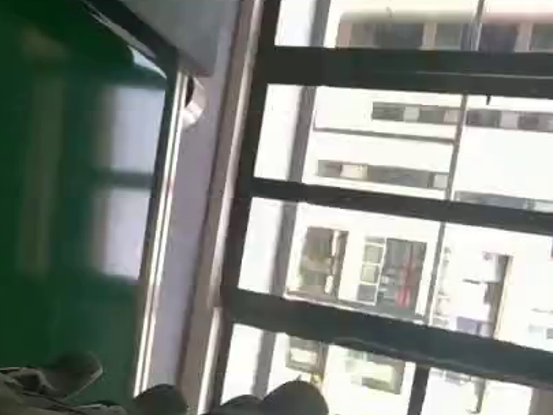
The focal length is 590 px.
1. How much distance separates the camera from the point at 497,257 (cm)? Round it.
Approximately 225 centimeters.
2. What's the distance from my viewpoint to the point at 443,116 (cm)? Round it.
The camera is 242 centimeters from the point at 443,116.
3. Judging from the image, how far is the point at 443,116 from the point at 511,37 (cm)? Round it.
approx 36 centimeters
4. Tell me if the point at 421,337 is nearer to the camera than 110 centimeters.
nope
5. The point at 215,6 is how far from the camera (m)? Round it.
Its depth is about 0.69 meters.
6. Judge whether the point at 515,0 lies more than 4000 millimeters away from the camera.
nope
